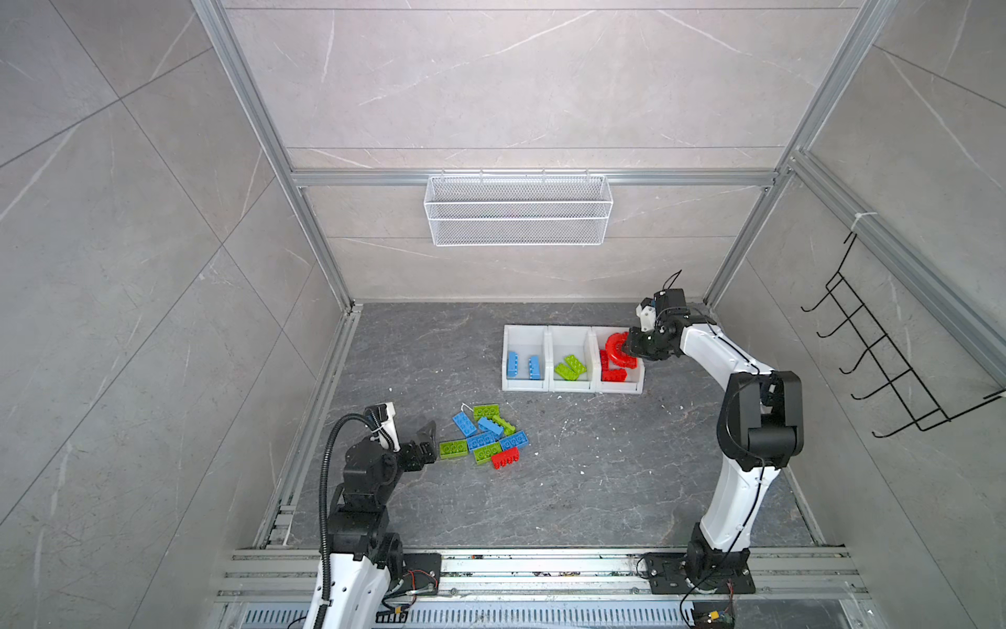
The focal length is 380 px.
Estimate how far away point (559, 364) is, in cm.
107.0
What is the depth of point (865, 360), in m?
0.706
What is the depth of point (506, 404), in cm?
99.8
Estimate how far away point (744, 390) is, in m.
0.531
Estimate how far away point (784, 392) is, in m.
0.534
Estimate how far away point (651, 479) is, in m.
0.877
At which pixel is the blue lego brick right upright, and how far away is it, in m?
(513, 357), 1.051 m
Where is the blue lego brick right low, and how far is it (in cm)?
(535, 368), 103.1 cm
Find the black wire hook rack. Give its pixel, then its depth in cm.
(875, 343), 68.8 cm
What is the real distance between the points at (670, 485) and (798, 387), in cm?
43.2
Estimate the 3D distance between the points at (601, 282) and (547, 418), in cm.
49.3
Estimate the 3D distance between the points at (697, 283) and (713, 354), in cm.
67.6
